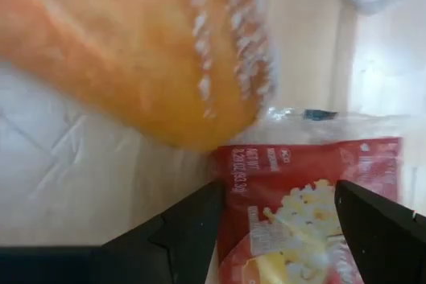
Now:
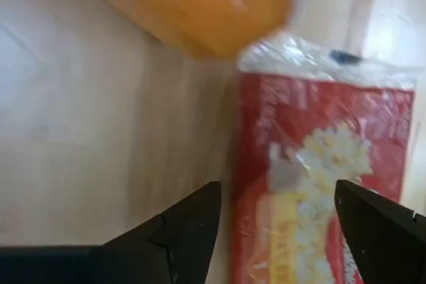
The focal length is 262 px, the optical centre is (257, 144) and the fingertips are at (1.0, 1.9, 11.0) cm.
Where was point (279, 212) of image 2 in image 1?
[266, 275]
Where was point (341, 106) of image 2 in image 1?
[317, 163]
